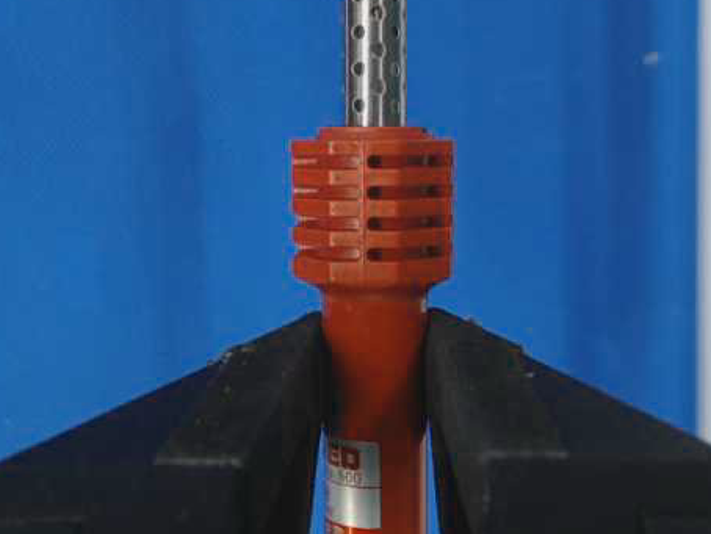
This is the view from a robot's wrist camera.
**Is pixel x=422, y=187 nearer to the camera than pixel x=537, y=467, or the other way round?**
pixel x=537, y=467

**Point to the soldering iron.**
x=375, y=373

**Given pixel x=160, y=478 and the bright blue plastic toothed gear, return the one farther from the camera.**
not found

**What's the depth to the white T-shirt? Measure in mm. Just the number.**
can't see any white T-shirt

